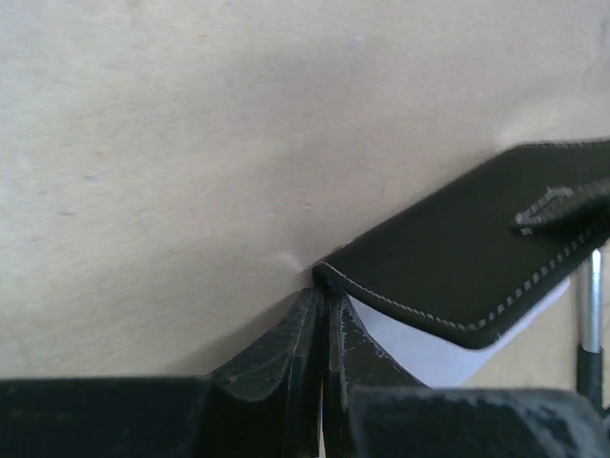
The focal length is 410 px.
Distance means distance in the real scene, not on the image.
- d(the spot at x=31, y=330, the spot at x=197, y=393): 10.8 cm
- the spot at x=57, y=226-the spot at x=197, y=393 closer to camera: the spot at x=197, y=393
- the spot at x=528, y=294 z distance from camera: 9.5 cm
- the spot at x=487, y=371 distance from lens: 19.8 cm
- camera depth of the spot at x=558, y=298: 21.3 cm
